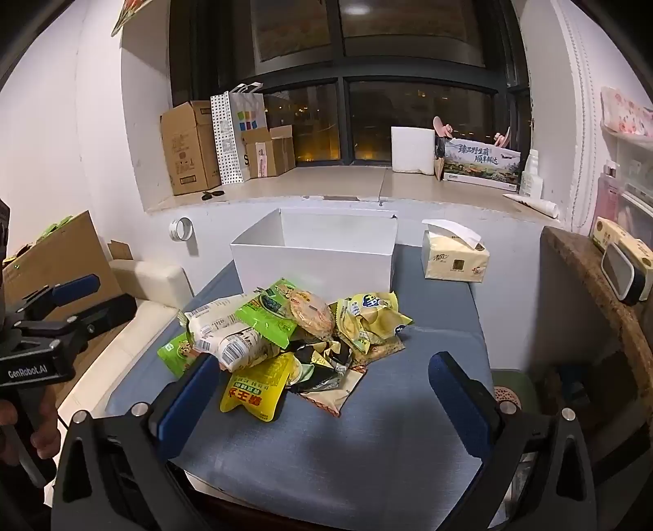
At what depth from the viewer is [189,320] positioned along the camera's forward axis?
1.020ft

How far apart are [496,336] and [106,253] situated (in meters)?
1.921

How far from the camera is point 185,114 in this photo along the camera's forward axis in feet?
2.338

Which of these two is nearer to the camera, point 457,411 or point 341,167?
point 457,411

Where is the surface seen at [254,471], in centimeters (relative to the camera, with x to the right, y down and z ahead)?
(-7.6, 21.3, 21.8)

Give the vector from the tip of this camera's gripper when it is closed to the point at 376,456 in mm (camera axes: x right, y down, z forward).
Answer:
(59, 158, 98)

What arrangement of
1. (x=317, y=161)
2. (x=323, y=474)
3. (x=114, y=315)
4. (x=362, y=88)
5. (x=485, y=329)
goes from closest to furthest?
(x=114, y=315)
(x=323, y=474)
(x=485, y=329)
(x=362, y=88)
(x=317, y=161)

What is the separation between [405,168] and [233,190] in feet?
2.092

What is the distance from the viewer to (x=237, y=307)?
1.179ft

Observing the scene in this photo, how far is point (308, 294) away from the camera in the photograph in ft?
1.251

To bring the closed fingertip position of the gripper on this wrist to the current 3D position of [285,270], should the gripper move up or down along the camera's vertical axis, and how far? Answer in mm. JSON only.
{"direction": "up", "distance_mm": 57}

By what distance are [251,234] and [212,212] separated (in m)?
0.339

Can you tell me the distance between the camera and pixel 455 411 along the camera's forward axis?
3.00 inches

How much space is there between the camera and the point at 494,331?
685 mm

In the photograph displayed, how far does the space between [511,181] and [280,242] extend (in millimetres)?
839

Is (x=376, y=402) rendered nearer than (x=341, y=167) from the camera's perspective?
Yes

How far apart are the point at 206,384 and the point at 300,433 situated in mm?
222

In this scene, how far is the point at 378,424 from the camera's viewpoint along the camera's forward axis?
262 millimetres

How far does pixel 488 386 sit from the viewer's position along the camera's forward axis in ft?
0.904

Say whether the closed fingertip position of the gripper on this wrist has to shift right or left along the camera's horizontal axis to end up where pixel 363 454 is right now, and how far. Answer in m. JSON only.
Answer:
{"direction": "right", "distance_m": 0.046}

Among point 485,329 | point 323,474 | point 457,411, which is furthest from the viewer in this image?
point 485,329

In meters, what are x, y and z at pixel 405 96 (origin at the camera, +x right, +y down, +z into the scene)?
(0.360, -0.796, 0.815)

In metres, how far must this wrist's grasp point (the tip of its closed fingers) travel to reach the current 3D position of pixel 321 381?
0.157

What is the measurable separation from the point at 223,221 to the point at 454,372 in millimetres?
785

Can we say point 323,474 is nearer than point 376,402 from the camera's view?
Yes

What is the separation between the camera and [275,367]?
0.320 metres

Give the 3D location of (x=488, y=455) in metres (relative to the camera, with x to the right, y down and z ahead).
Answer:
(0.051, 0.053, 0.050)
